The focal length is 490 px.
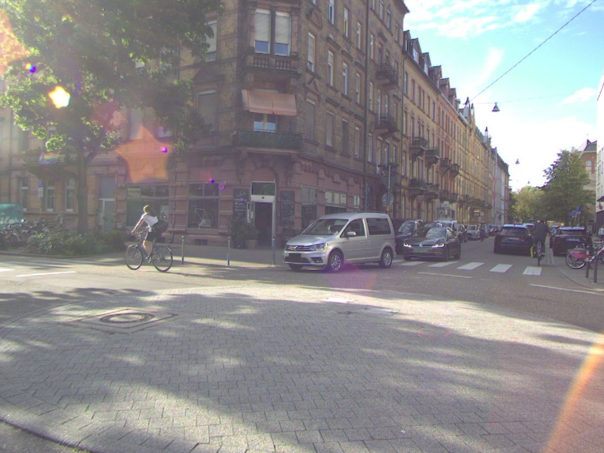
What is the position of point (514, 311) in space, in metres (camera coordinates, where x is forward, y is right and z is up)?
(7.99, 3.33, -1.27)

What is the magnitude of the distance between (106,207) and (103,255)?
1032cm

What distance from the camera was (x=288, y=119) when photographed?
23.7m

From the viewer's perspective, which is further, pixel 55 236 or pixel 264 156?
pixel 264 156

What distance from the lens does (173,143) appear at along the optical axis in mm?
19894

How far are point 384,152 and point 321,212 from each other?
1299 cm

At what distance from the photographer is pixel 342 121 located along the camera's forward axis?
100ft

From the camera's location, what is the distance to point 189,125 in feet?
60.8

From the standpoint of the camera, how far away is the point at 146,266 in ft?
44.5

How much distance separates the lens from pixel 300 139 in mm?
24582

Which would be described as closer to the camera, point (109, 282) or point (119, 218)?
point (109, 282)

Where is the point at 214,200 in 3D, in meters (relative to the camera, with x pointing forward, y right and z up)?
(23.53, -4.29, 1.25)

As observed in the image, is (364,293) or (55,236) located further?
(55,236)

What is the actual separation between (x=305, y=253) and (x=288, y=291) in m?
5.81

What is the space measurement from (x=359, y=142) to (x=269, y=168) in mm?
11318

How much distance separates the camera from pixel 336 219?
1555 cm

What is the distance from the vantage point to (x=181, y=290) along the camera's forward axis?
866cm

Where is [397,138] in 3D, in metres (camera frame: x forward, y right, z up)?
(41.58, 7.99, 7.17)

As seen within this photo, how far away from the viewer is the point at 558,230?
2770 cm

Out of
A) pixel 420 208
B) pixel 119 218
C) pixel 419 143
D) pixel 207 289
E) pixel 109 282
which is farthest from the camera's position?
pixel 420 208

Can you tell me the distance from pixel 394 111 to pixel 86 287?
3541 cm

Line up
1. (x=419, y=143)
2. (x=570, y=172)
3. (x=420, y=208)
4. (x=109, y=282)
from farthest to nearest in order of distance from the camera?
(x=570, y=172), (x=420, y=208), (x=419, y=143), (x=109, y=282)

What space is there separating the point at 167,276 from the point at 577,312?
8166 millimetres
